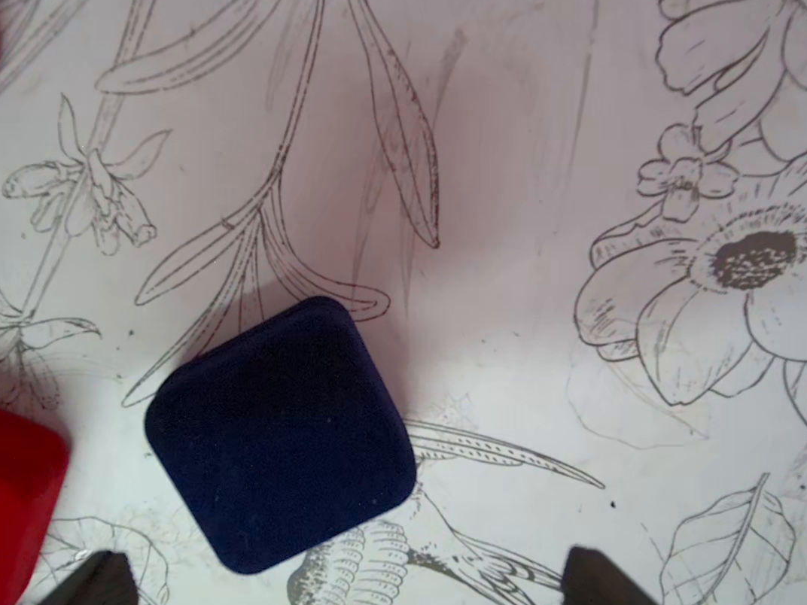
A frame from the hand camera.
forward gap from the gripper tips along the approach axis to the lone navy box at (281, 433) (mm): 36
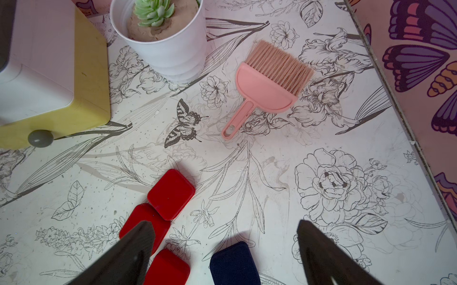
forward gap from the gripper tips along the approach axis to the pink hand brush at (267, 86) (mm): 239
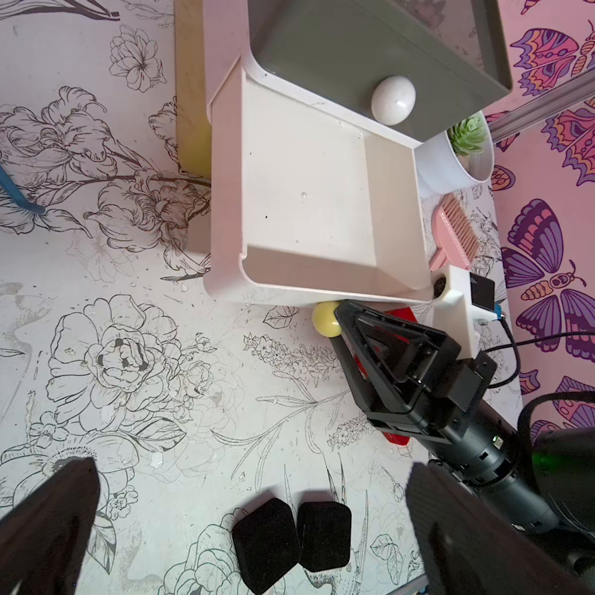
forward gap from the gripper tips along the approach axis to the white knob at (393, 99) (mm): 194
